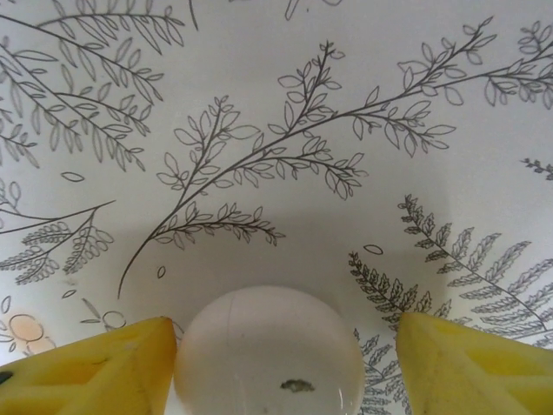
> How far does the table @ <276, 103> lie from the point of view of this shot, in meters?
Its depth is about 0.078 meters.
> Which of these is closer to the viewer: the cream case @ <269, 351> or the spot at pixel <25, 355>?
Going with the cream case @ <269, 351>.
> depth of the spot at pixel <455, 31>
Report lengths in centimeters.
That's 7.1 centimeters.
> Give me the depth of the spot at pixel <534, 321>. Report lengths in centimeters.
About 9.2 centimeters.
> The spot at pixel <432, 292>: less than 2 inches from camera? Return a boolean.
False
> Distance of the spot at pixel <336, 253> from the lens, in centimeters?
8.9 centimeters or so.
